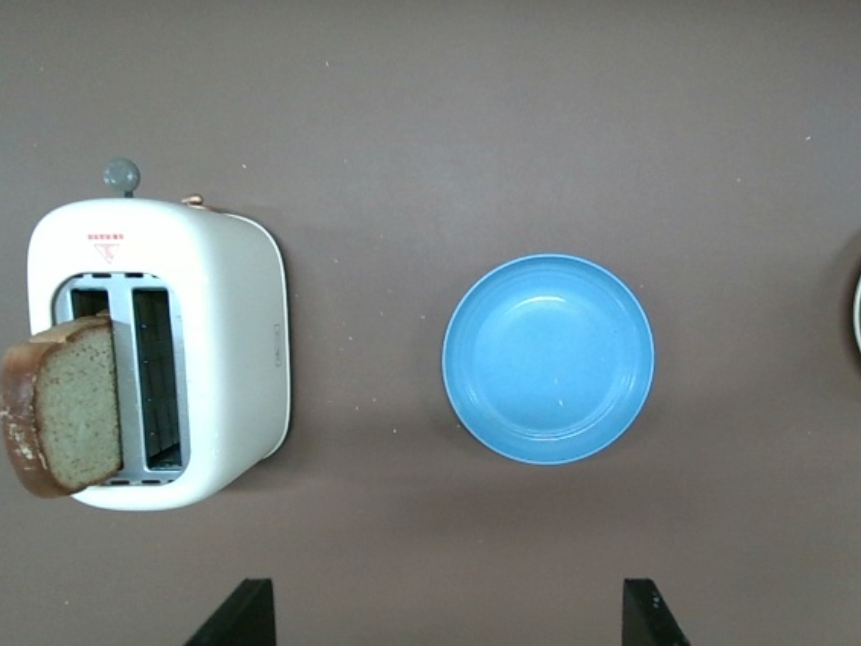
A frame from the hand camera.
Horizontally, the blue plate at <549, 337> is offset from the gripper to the right.
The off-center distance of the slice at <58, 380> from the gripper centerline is 25.1cm left.
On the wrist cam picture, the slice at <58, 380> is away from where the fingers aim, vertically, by 3.8cm up.
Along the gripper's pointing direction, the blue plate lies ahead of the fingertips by 40.7cm.
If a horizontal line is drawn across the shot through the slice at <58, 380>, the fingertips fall below it.
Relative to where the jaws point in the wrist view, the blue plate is 5.6cm up.
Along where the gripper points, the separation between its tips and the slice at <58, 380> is 19.4cm.
